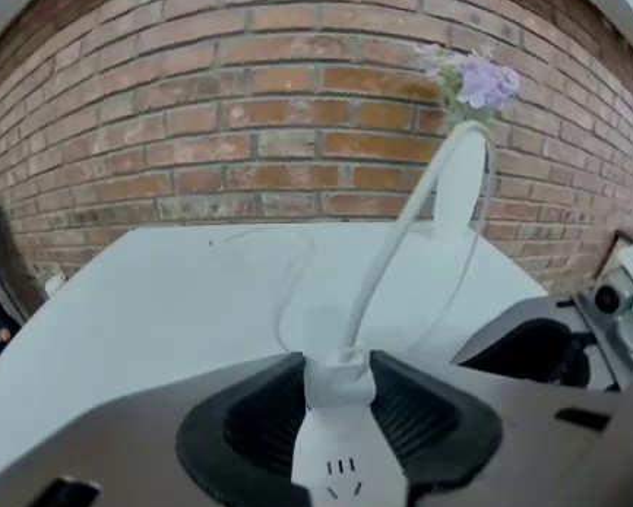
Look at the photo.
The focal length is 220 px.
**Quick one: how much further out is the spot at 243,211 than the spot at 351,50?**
15.9 cm

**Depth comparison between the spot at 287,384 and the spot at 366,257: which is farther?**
the spot at 366,257

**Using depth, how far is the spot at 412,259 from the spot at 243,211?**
34.6 cm

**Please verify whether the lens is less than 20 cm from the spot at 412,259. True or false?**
false

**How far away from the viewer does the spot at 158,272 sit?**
32.2 cm

